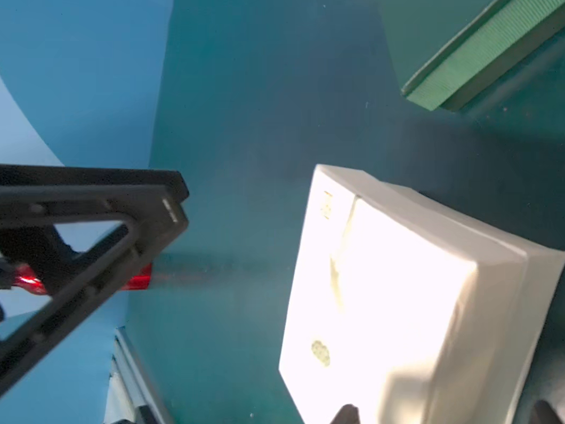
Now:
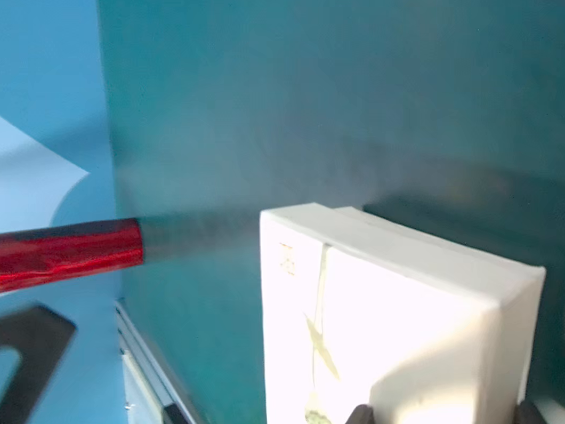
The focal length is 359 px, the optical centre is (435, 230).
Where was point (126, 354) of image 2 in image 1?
[114, 376]
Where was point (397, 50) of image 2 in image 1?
[303, 146]
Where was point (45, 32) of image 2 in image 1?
[119, 128]
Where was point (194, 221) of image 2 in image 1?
[192, 252]
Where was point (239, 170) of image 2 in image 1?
[225, 213]
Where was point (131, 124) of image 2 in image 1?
hidden
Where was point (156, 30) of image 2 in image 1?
[192, 130]
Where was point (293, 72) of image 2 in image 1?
[260, 156]
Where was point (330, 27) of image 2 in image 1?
[278, 134]
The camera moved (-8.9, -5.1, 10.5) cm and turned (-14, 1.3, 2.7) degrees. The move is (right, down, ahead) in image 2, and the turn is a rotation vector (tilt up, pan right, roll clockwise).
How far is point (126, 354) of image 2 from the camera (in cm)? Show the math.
Match in image 1: (114, 376)
Lens distortion: small, but non-square pixels can throw off triangulation
Depth ≈ 46.5 cm
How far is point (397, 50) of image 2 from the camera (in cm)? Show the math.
Match in image 1: (303, 146)
Lens distortion: small, but non-square pixels can throw off triangulation
Depth ≈ 12.4 cm
